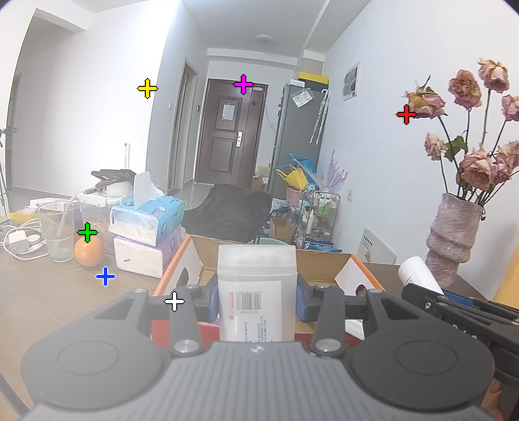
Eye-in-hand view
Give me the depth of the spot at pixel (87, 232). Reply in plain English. The estimated depth of the spot at pixel (87, 232) from the camera is 422mm.
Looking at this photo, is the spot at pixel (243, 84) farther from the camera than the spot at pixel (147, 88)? Yes.
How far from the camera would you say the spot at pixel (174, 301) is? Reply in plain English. Looking through the camera, the spot at pixel (174, 301) is about 87mm away.
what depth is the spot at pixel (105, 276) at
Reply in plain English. From the viewpoint of this photo, the spot at pixel (105, 276) is 366mm away.
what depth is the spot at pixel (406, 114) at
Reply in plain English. The range from the camera to the spot at pixel (406, 114) is 1079mm.
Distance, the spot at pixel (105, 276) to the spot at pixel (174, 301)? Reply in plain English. The segment joining the spot at pixel (105, 276) and the spot at pixel (174, 301) has a length of 376mm.
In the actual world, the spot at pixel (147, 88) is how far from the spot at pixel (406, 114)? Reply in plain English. The spot at pixel (406, 114) lies at a distance from the spot at pixel (147, 88) of about 2448mm.
